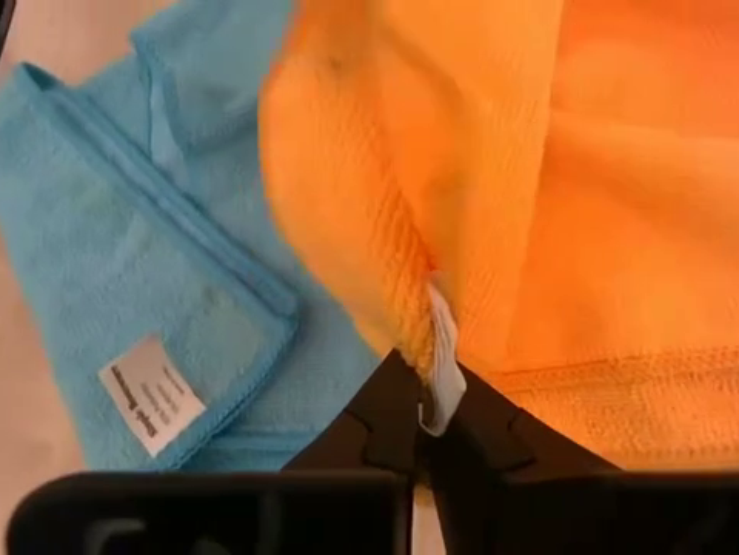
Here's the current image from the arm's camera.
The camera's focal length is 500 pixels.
Question: Which is at a greater distance from the camera, the spot at [77, 128] or the spot at [236, 384]?
Answer: the spot at [77, 128]

Question: depth of the spot at [670, 59]
Answer: around 14.5cm

Question: depth from camera for the spot at [113, 70]
Answer: around 21.4cm

Question: Can you tell how far the spot at [681, 267] is from the camera?
Answer: around 13.2cm

Question: closer to camera: the spot at [102, 458] or the spot at [650, 330]?
Answer: the spot at [650, 330]

Question: what is distance between the spot at [113, 70] and the spot at [681, 267]
Answer: around 22.7cm

